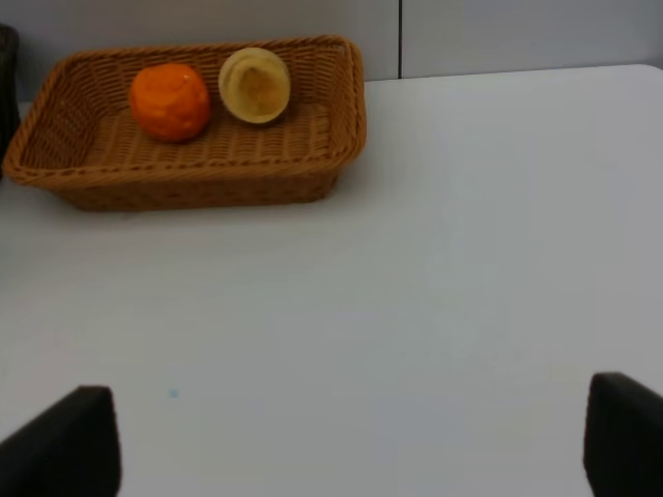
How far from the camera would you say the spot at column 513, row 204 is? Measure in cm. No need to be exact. 52
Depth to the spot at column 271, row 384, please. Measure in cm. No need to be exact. 41
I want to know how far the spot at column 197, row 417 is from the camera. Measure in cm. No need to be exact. 40
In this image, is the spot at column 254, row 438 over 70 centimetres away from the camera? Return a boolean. false
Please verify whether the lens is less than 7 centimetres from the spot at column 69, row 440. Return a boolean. false
